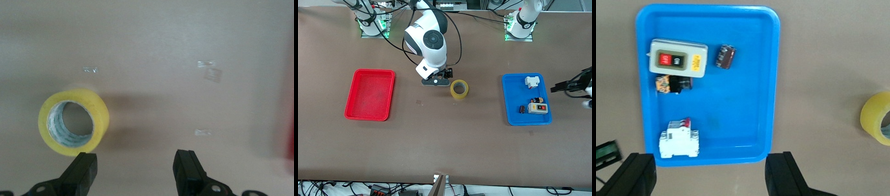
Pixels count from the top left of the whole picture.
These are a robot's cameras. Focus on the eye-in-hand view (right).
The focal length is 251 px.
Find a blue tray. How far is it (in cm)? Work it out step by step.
Location: (773, 81)
Endpoints: (707, 4), (707, 164)
Apparent size = 164 − 4 = 160 px
Actual size ≈ 32.8 cm
Distance = focal length × actual size / apparent size = 251 × 32.8 / 160 = 51.5 cm
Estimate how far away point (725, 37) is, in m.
0.49
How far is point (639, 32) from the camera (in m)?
0.45
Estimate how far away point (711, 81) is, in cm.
51.5
